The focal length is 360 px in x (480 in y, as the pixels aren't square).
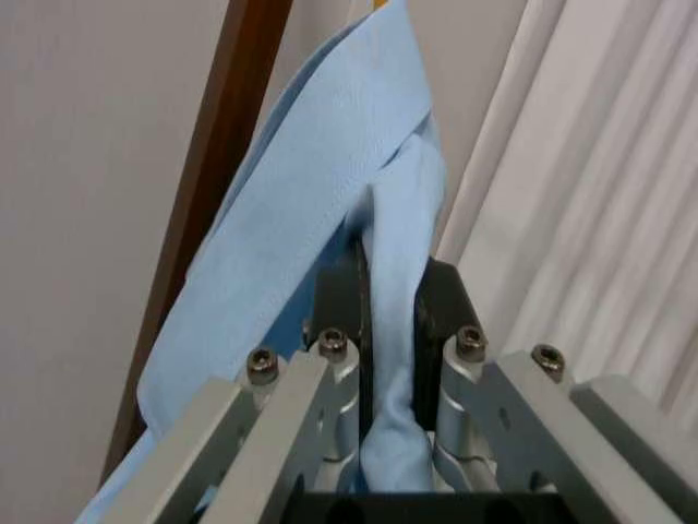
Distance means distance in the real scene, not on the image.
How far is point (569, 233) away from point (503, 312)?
0.122 m

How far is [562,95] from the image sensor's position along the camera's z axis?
48.1 centimetres

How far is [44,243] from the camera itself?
35.9 cm

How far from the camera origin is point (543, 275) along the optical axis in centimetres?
48.2

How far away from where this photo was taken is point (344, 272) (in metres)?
0.116

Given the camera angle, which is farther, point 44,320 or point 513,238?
point 513,238

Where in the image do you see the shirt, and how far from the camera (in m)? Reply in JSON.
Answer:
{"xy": [327, 250], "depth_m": 0.127}

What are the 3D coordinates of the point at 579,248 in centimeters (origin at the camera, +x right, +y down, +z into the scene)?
(30.0, -1.3, 45.1)

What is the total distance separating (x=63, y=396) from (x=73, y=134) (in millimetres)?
226

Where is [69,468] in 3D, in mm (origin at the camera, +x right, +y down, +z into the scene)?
(-339, 191, 432)

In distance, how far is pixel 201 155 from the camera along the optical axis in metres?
0.289

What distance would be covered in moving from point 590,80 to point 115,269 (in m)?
0.611

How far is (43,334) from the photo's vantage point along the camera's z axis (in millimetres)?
380

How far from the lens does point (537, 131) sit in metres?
0.502

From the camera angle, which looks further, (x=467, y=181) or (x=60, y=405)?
(x=467, y=181)

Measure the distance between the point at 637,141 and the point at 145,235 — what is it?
58.6cm

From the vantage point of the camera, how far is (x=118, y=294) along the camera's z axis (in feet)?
1.335
